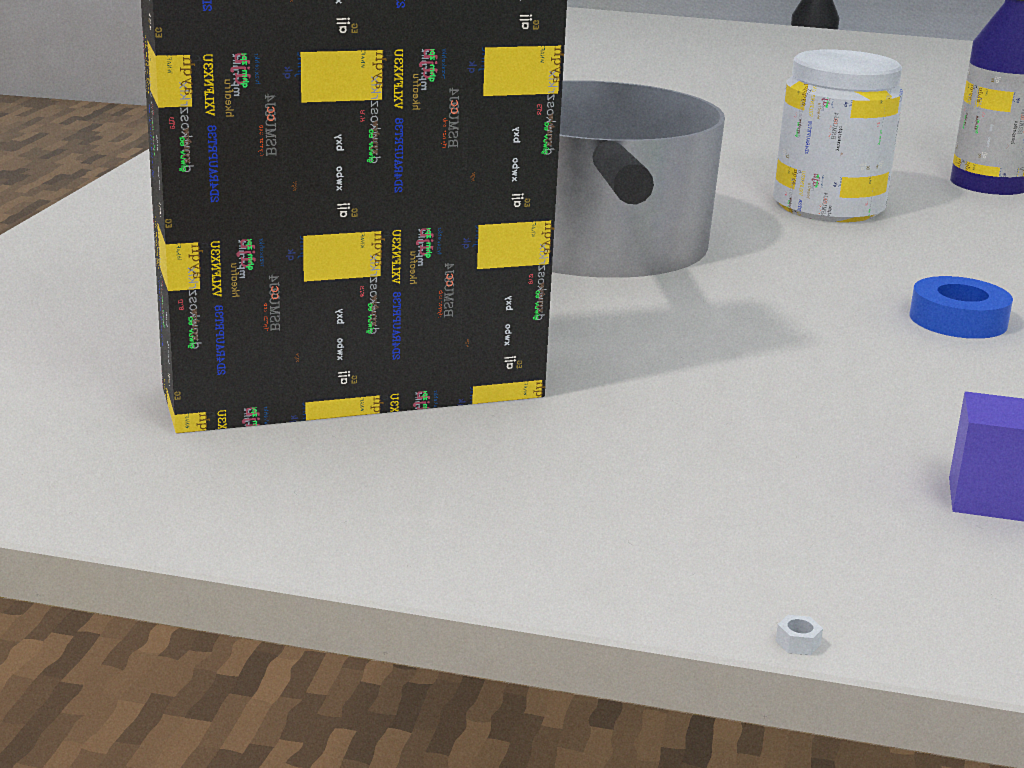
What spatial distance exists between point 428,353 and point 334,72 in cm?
15.9

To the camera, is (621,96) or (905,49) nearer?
(621,96)

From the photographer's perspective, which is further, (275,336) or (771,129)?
(771,129)

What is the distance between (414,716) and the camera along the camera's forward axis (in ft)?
6.14

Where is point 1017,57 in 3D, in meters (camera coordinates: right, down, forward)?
(0.398, -0.257, 1.198)

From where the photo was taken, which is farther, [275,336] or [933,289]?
[933,289]

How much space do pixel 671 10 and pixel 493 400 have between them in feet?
5.15

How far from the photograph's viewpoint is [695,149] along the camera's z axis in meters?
1.01

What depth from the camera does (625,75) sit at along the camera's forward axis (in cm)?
158.9

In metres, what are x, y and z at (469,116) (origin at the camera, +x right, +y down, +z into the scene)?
(-0.021, -0.134, 0.761)

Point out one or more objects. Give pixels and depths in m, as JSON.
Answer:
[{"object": "pot", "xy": [674, 164], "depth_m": 1.001}, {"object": "nut", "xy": [799, 634], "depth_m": 0.619}]

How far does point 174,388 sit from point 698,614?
0.968 feet

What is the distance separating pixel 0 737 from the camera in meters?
1.80

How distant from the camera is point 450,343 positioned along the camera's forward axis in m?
0.81

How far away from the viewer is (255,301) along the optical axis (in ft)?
2.51

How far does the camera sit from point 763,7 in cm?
225.4

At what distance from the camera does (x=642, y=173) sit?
82.1 centimetres

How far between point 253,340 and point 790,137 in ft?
1.76
